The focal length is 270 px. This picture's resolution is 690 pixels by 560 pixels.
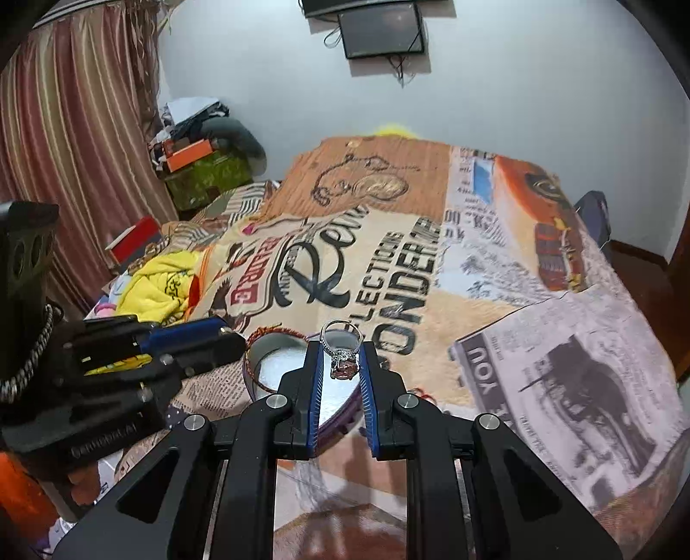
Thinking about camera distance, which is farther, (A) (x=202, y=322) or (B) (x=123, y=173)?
(B) (x=123, y=173)

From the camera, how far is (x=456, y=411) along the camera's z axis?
0.18 metres

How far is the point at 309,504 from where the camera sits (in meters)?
0.14

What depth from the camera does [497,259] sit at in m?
0.32

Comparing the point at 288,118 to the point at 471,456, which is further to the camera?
the point at 288,118

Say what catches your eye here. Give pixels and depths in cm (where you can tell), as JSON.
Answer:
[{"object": "pink stone", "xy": [346, 370]}, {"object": "box", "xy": [280, 365], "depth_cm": 21.3}]

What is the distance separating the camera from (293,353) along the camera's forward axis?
220 millimetres

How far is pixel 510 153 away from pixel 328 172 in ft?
3.55

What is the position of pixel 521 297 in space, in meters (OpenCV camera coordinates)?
(0.198, 0.013, 0.235)

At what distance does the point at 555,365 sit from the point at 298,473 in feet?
0.80

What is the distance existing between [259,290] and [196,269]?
27.9cm

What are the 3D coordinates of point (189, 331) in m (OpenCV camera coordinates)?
(-0.088, 0.028, 0.140)

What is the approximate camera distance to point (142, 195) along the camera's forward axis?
4.596 ft

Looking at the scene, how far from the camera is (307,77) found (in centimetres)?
115.5

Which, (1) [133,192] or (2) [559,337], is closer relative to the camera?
(2) [559,337]

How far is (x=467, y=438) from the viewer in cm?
6.3

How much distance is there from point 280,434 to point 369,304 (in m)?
0.20

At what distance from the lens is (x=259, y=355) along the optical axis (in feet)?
0.72
